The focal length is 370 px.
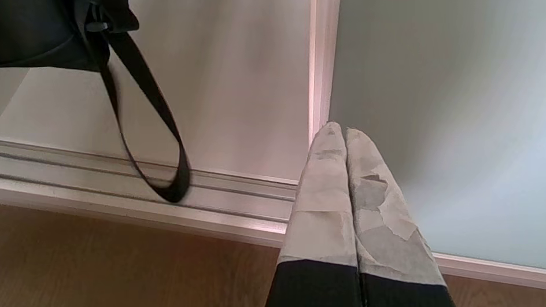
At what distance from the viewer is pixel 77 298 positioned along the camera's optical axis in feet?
1.947

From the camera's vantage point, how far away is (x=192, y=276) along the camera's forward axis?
1.968ft

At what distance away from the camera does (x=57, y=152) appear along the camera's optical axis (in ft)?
2.093

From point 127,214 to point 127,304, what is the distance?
13.9 centimetres

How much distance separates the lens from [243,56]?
27.48 inches

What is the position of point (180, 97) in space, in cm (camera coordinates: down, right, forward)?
(-9.8, -16.0, 66.7)

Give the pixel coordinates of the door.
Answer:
(502, 92)

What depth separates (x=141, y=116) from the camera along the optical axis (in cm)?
65.6

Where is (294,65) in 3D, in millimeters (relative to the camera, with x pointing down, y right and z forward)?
(-163, 42, 684)

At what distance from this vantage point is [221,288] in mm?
590

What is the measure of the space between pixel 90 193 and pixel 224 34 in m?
0.369

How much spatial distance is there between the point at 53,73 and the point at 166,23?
0.725ft

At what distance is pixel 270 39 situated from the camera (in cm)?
71.3

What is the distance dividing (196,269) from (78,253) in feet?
0.641

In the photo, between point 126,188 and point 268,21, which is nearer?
point 126,188

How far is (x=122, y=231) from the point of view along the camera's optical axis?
2.098 feet
